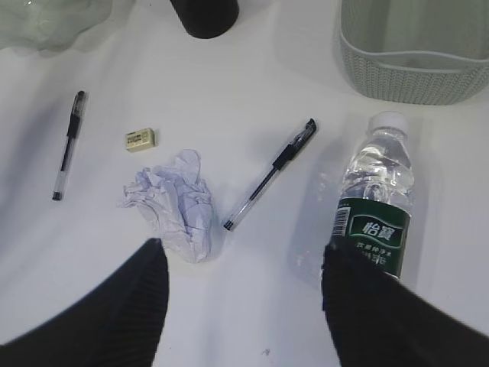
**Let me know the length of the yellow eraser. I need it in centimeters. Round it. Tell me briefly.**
It's 4 centimeters long.

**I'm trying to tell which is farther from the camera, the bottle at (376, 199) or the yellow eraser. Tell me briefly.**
It would be the yellow eraser.

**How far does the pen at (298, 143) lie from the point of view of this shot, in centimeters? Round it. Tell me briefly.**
Its depth is about 40 centimeters.

